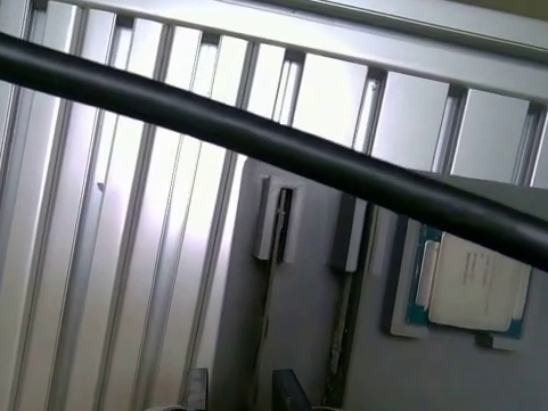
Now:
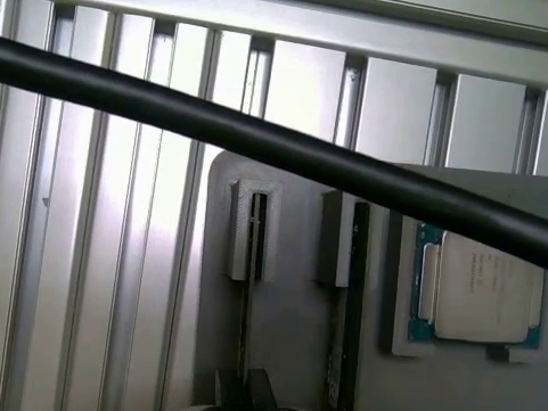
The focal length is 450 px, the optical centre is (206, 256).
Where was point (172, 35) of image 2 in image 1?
[216, 46]
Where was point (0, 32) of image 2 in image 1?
[69, 39]
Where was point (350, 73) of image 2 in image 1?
[371, 83]
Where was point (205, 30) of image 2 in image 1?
[246, 42]
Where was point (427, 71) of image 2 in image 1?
[441, 85]
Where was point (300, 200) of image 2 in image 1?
[321, 195]
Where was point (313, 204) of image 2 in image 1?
[333, 198]
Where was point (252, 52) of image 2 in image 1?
[285, 63]
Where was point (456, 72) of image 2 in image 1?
[466, 86]
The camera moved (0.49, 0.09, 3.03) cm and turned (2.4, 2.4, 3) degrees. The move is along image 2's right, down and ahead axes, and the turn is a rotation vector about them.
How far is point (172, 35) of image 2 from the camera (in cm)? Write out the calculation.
Same point in image 1: (216, 46)
Lens distortion: small
Corrected for the turn = (216, 46) rotated by (-2.4, -2.4, -3) degrees = (187, 69)
Parallax in y = 69 - 35 = 34 px
Pixels from centre = 69 - 256 = -187 px
Depth = (focal length × move down - pixels from centre × move ahead) / parallax = (450 × 0.09 - (-187) × 3.03) / 34 = (40.5 - (-566.61)) / 34 = 607.11 / 34 = 17.9 cm
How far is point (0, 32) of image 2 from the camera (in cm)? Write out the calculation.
Same point in image 1: (69, 39)
Lens distortion: small
Corrected for the turn = (69, 39) rotated by (-2.4, -2.4, -3) degrees = (40, 67)
Parallax in x = 40 - 0 = 40 px
Pixels from centre = 40 - 206 = -166 px
Depth = (focal length × move right - pixels from centre × move ahead) / parallax = (450 × 0.49 - (-166) × 3.03) / 40 = (220.5 - (-502.98)) / 40 = 723.48 / 40 = 18.1 cm
